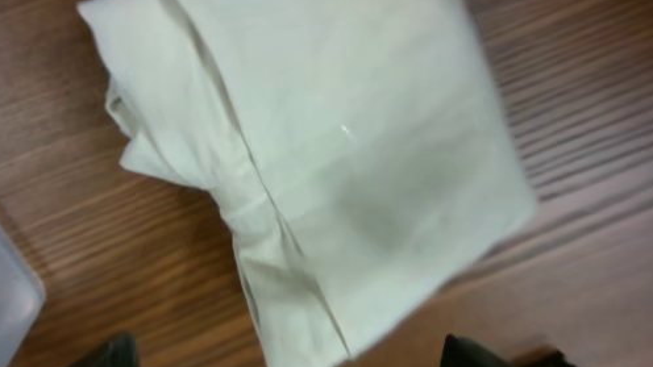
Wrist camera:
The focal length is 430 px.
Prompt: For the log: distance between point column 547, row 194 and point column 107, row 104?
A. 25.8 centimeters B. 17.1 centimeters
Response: A.

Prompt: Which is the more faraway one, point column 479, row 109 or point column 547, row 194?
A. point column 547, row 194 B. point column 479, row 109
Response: A.

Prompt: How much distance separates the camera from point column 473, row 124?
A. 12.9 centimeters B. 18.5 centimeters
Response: B.

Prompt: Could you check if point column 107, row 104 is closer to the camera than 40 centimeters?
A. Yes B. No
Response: A.

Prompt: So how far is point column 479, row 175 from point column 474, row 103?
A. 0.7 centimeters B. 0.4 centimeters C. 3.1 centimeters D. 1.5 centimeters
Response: C.

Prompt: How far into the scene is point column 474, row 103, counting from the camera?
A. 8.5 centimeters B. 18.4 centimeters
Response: B.

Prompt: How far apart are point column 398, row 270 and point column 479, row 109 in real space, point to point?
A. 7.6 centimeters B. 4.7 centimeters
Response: A.

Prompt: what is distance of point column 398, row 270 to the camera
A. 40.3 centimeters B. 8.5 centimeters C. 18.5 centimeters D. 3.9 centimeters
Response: C.

